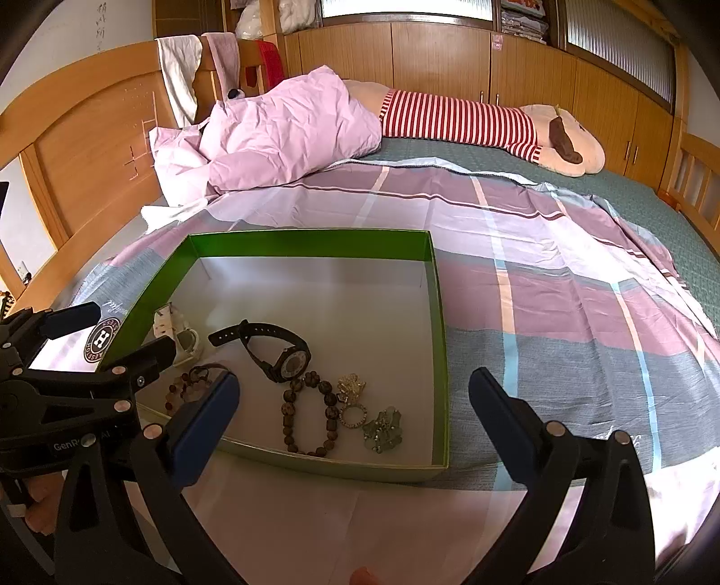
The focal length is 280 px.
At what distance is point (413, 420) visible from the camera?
0.634 feet

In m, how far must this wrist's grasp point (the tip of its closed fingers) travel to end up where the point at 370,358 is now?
0.110

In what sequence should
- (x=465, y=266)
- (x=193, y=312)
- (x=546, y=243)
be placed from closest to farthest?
(x=193, y=312) → (x=465, y=266) → (x=546, y=243)

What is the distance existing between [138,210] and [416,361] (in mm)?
658

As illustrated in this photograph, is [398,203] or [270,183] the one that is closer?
[398,203]

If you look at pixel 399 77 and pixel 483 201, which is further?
pixel 399 77

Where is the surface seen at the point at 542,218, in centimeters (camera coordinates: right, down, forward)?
(32.4, -13.0, 39.0)

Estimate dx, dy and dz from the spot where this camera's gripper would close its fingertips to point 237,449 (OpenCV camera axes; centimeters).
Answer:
(-7.3, 5.8, 0.9)

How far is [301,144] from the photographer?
1.672ft

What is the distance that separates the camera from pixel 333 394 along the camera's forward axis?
0.210m

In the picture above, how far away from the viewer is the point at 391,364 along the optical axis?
0.759ft

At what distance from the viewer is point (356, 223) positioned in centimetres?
40.0

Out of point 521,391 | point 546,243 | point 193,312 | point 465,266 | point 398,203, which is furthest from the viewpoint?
point 398,203

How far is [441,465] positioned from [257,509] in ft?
0.451

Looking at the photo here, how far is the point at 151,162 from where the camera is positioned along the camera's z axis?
47.3cm

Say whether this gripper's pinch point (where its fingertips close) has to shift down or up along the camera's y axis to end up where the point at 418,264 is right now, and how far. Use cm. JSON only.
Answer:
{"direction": "up", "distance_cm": 6.5}

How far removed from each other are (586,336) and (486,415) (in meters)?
0.250

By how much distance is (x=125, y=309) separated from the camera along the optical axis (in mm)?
297

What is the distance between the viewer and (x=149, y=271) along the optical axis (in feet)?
1.141

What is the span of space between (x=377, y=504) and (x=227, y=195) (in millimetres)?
541

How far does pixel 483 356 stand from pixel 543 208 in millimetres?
368

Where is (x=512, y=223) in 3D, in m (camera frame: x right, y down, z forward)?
(0.254, -0.113, 0.387)

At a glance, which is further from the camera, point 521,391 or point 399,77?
point 399,77

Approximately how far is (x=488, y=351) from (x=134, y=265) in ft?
1.610

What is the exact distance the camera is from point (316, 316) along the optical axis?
27.5 centimetres

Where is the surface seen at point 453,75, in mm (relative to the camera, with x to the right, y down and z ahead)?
(368, -817, 754)

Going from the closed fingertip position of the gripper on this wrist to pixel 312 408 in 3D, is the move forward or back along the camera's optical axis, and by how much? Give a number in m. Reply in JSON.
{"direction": "forward", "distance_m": 0.076}
